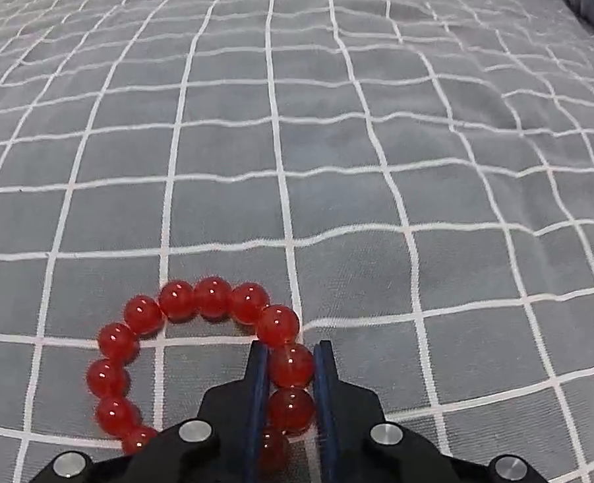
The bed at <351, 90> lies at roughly 217 millimeters from the camera.
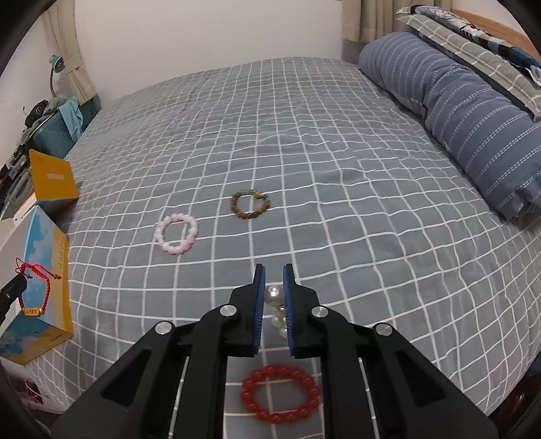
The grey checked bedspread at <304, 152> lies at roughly 394 millimeters from the camera.
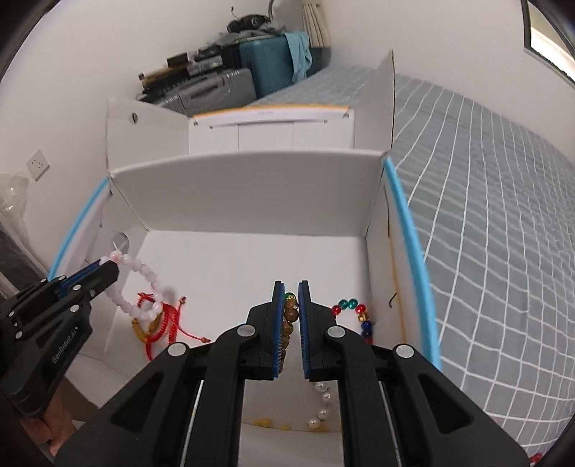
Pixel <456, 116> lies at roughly 533 millimeters from the camera.
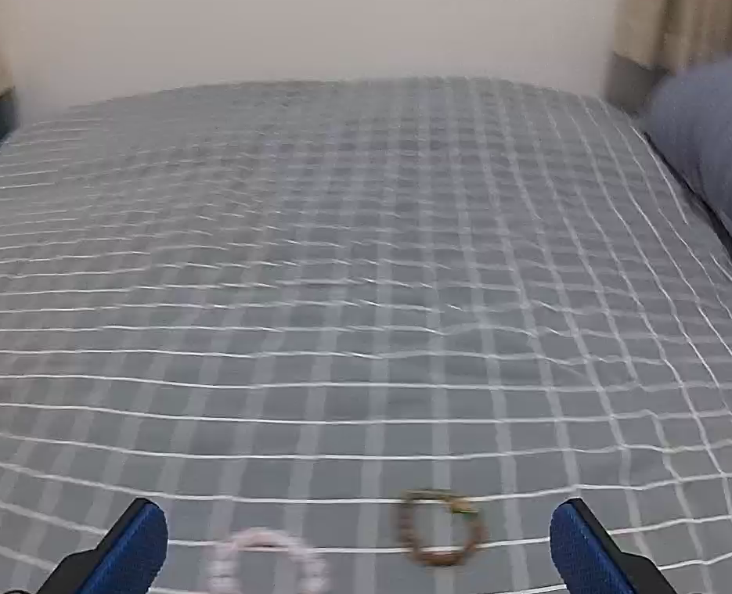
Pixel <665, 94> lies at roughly 725 millimeters from the camera.
